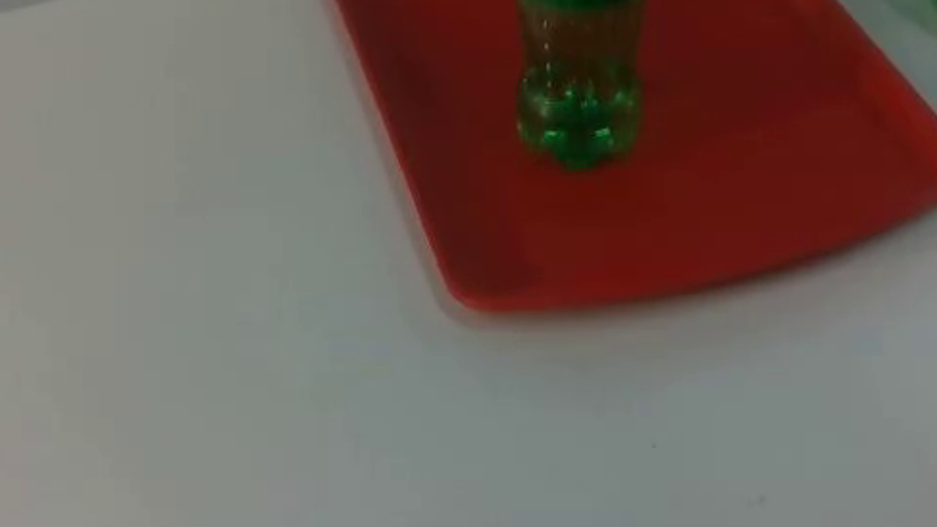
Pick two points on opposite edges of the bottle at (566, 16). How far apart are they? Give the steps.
Real size ≈ 5.3 cm
Edges: (522, 16), (641, 16)
Size in the image = 641 − 522 = 119 px
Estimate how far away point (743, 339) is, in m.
0.516
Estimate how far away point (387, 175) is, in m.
0.595
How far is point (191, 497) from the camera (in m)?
0.477
